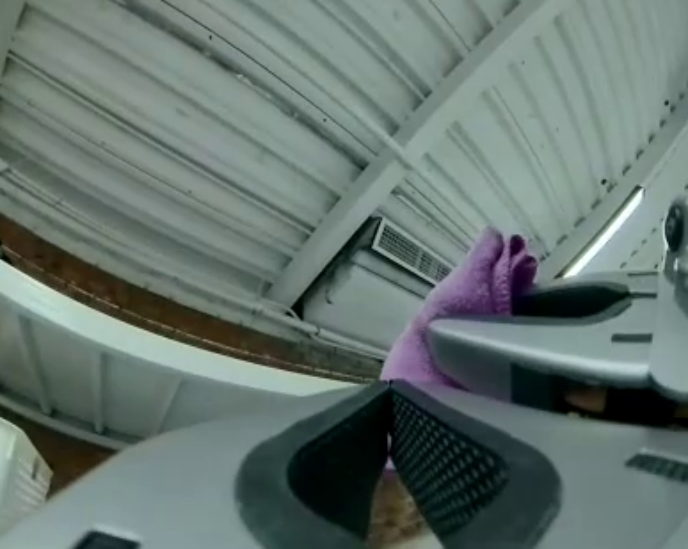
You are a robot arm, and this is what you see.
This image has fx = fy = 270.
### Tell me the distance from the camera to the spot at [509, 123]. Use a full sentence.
The distance between the lens and the spot at [509, 123] is 1.23 metres.

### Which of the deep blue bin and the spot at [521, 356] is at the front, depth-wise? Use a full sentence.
The camera can't see the deep blue bin from here.

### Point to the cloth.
[475, 292]

